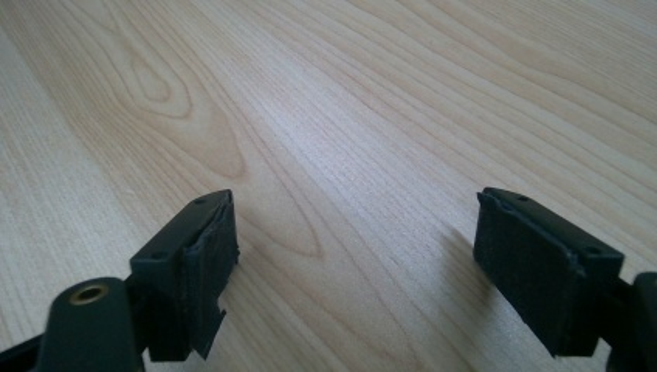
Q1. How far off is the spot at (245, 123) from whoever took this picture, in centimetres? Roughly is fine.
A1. 13 centimetres

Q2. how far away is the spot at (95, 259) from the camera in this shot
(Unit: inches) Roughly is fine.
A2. 4 inches

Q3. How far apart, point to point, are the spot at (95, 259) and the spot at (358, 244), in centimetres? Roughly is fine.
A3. 8 centimetres

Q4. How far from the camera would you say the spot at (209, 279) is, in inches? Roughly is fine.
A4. 3 inches

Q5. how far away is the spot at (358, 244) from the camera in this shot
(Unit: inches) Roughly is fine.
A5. 4 inches

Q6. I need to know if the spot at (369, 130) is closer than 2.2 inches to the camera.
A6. no

